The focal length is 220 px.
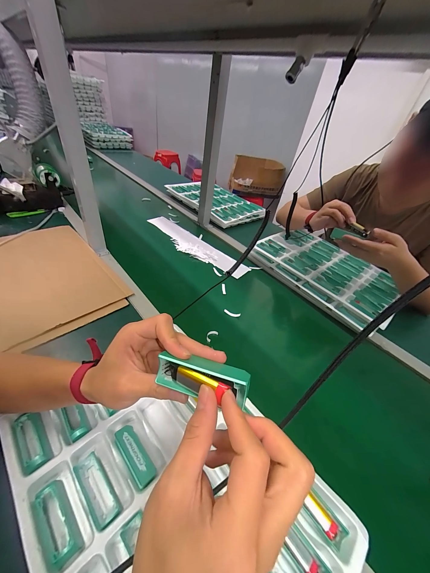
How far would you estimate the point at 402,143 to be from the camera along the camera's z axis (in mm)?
608

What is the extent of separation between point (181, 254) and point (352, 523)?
709 millimetres

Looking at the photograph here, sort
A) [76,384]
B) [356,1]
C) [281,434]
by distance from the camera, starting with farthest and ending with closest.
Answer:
1. [356,1]
2. [76,384]
3. [281,434]

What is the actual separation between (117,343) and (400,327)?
0.73 metres

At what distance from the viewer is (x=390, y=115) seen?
3.340ft

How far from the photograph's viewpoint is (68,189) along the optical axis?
0.88 metres

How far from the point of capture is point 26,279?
1.752 ft

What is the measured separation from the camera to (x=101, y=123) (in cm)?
173.4

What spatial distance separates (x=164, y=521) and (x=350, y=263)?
2.764ft

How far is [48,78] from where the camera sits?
42.5 cm

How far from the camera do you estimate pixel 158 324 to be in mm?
200

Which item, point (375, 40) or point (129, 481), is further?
point (375, 40)

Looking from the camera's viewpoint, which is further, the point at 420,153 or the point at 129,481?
the point at 420,153

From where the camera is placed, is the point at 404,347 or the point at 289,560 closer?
the point at 289,560

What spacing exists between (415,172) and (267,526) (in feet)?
2.94

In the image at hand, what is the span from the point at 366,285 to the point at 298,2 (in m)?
0.66

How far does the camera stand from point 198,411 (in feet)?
0.50

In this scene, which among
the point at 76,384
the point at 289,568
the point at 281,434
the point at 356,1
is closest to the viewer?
the point at 281,434

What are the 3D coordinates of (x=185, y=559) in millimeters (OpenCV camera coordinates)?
(-15, 135, 107)

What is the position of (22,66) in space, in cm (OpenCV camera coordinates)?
(-60.6, -69.3, 68.0)

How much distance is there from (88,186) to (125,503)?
0.67 metres

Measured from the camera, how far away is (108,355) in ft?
0.69

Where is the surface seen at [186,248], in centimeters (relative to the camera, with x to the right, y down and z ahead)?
(-10.2, -13.6, 77.1)
